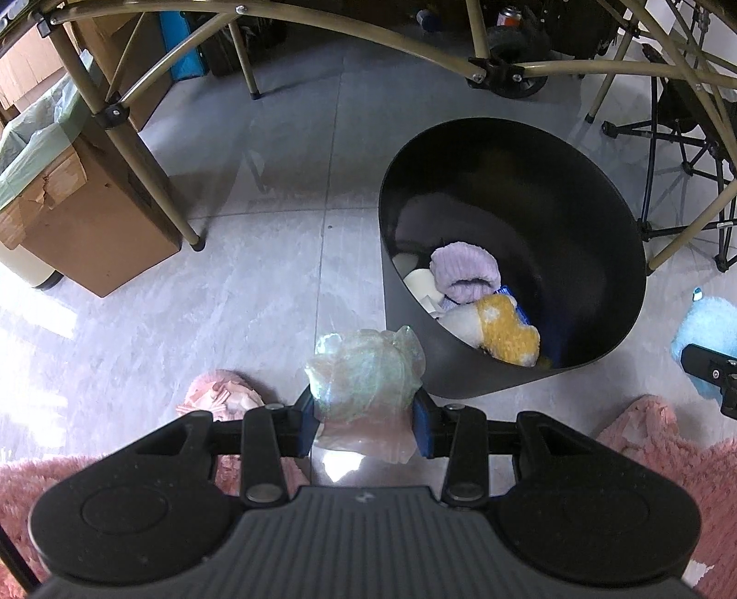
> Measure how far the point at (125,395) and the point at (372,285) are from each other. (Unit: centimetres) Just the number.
45.1
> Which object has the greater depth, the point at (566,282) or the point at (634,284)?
point at (566,282)
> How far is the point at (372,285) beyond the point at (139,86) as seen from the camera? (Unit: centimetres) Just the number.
27.0
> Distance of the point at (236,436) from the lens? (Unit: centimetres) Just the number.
8.9
